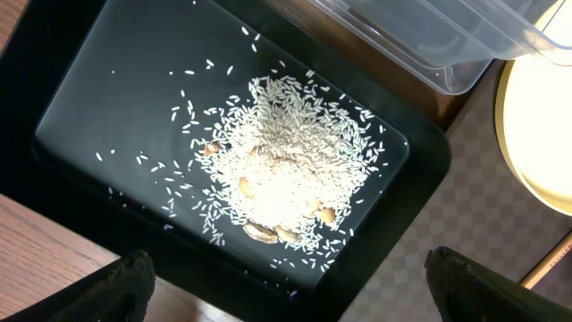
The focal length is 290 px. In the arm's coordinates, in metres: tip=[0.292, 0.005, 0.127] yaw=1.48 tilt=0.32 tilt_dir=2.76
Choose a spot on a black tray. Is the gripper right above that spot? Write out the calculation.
Black tray: pixel (203, 267)
Spot straight below the gripper: (271, 180)
Offset right in the picture ≈ -0.052 m
Offset up in the picture ≈ -0.068 m
Picture right, in the arm's axes = (cos(yaw), sin(yaw)) = (cos(1.48), sin(1.48)) = (0.091, 0.996)
Picture up, in the arm's axes = (-sin(yaw), cos(yaw)) = (-0.996, 0.091)
Move = offset right × picture right + offset up × picture up = -0.052 × (0.091, 0.996) + (-0.068) × (-0.996, 0.091) = (0.063, -0.058) m
Goal = tip + move = (0.292, 0.005) + (0.063, -0.058) = (0.355, -0.053) m
Distance to move = √(0.063² + (-0.058)²) = 0.086 m
Lined up (within 0.02 m)? 0.086 ≥ 0.02, so no
